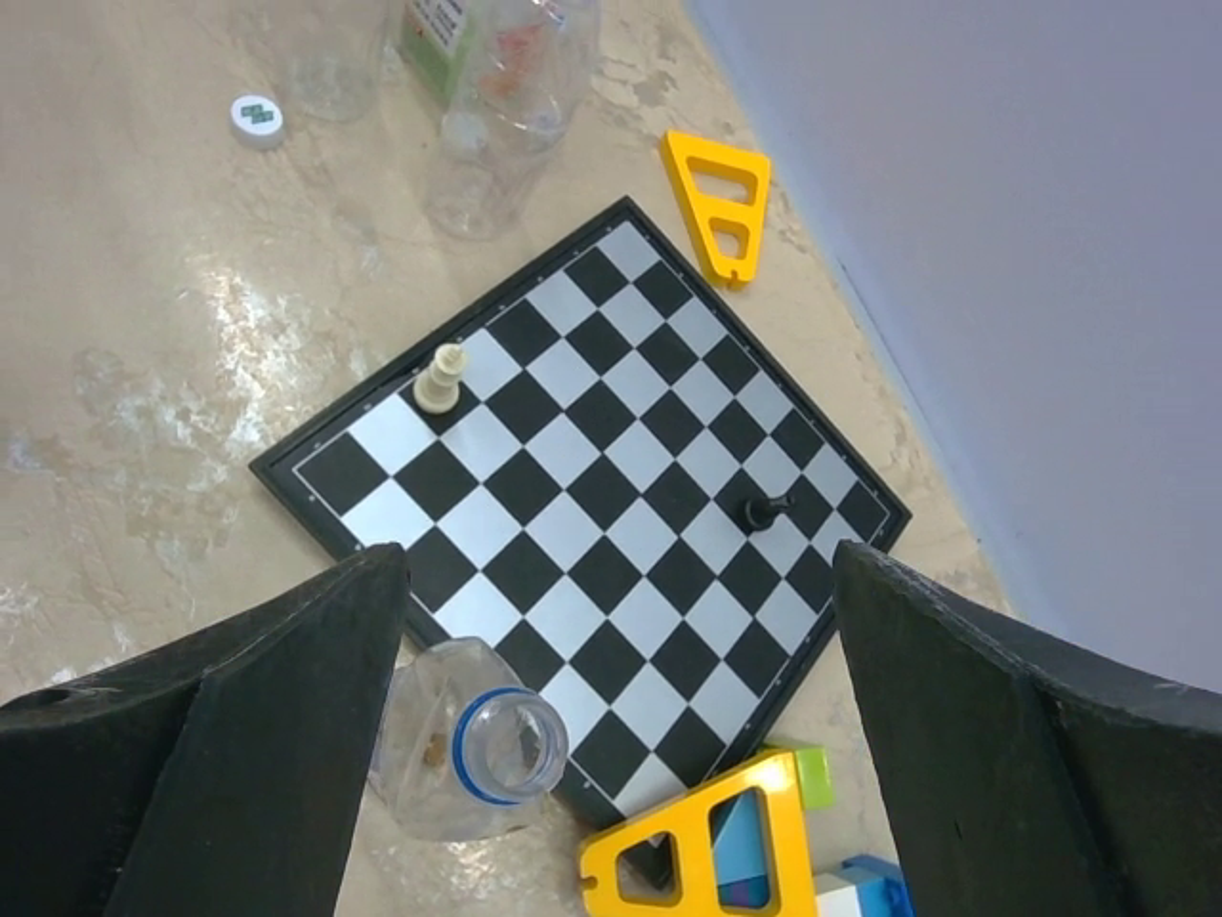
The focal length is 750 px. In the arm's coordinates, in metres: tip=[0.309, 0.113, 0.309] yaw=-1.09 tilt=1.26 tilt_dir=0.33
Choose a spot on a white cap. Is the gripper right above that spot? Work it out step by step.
White cap: pixel (256, 119)
Going straight down, the gripper lands at: (482, 633)
Error right in the picture ≈ -0.120 m
Error up in the picture ≈ 0.321 m
Picture right, in the arm's axes = (cos(yaw), sin(yaw)) = (cos(-1.09), sin(-1.09)) = (0.462, -0.887)
Picture up, in the arm's axes = (-sin(yaw), cos(yaw)) = (0.887, 0.462)
Move = error right × picture right + error up × picture up = -0.120 × (0.462, -0.887) + 0.321 × (0.887, 0.462) = (0.229, 0.255) m
Target = tip + move = (0.309, 0.113) + (0.229, 0.255) = (0.538, 0.368) m
Distance to move = √(0.229² + 0.255²) = 0.343 m
Lined up (within 0.02 m)? 0.343 ≥ 0.02, so no
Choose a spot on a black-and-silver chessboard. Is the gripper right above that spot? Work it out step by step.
Black-and-silver chessboard: pixel (562, 511)
Going straight down, the gripper lands at: (482, 633)
Error right in the picture ≈ 0.081 m
Error up in the picture ≈ 0.097 m
Picture right, in the arm's axes = (cos(yaw), sin(yaw)) = (cos(-1.09), sin(-1.09)) = (0.462, -0.887)
Picture up, in the arm's axes = (-sin(yaw), cos(yaw)) = (0.887, 0.462)
Move = error right × picture right + error up × picture up = 0.081 × (0.462, -0.887) + 0.097 × (0.887, 0.462) = (0.123, -0.027) m
Target = tip + move = (0.309, 0.113) + (0.123, -0.027) = (0.432, 0.086) m
Distance to move = √(0.123² + (-0.027)²) = 0.126 m
Lined up (within 0.02 m)? 0.126 ≥ 0.02, so no
